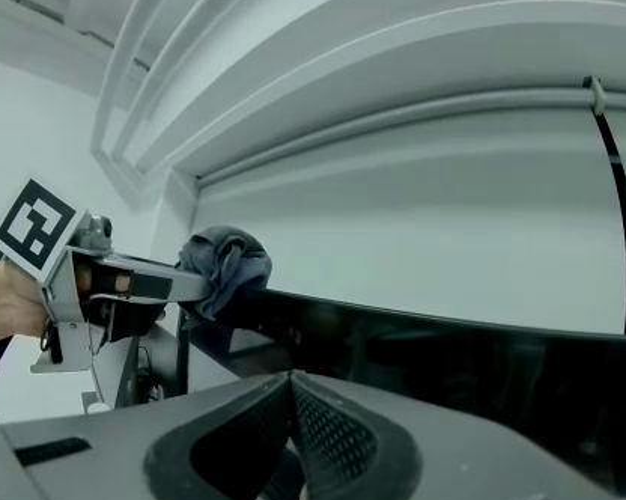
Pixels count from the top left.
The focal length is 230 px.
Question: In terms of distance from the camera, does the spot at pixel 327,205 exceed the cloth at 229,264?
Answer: Yes

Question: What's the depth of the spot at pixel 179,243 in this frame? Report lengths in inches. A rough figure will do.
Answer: 48 in

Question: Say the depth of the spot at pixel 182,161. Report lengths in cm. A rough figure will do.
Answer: 110 cm

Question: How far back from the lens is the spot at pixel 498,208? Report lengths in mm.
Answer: 438 mm

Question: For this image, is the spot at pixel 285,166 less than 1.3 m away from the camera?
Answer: Yes

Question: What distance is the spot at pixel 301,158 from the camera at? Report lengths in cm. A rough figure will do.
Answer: 83 cm

